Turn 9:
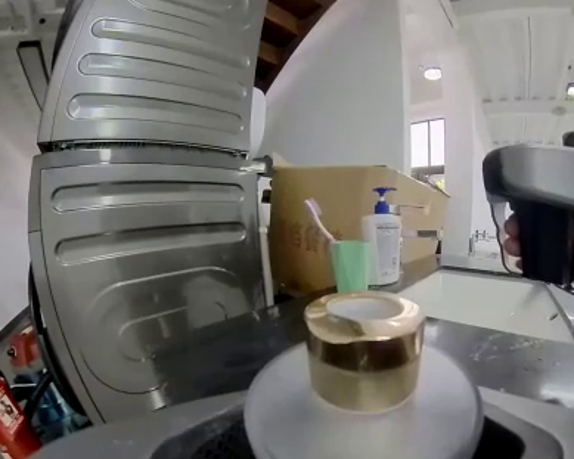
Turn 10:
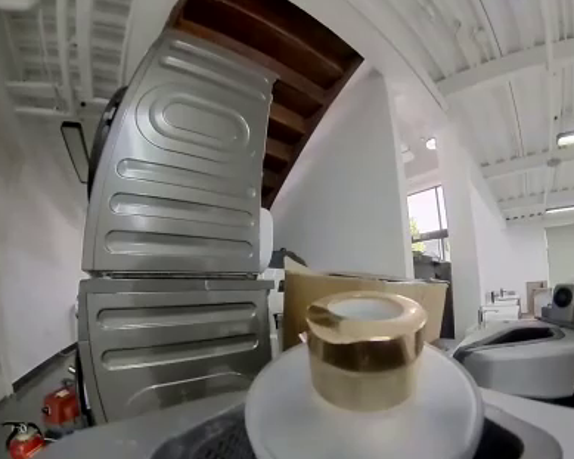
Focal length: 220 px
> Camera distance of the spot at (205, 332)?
57.5 centimeters
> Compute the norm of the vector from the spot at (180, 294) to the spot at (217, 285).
10.1 centimeters
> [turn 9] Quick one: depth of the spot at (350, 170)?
62.9 centimeters
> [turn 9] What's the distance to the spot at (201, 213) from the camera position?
53.7 centimeters
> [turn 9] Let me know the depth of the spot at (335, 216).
67.1 centimeters
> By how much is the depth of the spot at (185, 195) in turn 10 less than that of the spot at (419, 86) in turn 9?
256.9 centimeters
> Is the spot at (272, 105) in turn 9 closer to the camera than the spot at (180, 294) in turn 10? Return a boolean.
false
